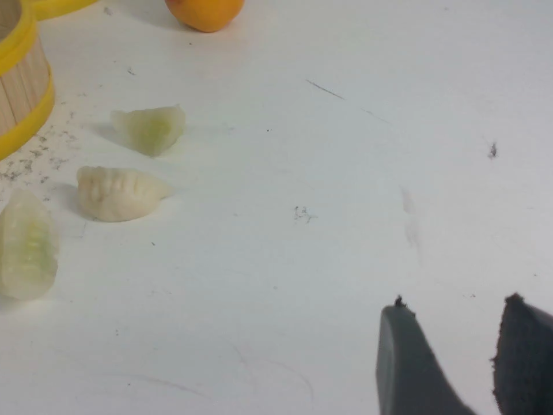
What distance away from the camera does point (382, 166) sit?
13.81 inches

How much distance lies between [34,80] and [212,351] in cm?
24.4

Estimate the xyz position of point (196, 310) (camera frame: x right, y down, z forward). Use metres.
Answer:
(-0.040, 0.052, 0.261)

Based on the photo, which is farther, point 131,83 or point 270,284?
point 131,83

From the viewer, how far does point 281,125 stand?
1.262ft

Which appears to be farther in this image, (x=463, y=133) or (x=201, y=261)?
(x=463, y=133)

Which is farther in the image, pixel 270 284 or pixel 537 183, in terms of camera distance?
pixel 537 183

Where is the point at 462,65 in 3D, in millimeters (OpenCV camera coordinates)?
(157, -120, 455)

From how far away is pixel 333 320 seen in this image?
25.8 centimetres

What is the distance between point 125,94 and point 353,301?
258 millimetres

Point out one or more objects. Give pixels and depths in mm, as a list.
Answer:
- dumplings [120,194]: 300 mm

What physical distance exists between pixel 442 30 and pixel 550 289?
0.310 m

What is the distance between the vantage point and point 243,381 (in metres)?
0.233

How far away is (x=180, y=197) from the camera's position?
0.325m

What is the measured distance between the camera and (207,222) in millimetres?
308

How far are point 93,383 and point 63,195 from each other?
0.139 m

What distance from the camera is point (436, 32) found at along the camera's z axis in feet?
1.649

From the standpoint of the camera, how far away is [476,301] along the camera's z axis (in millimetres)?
269
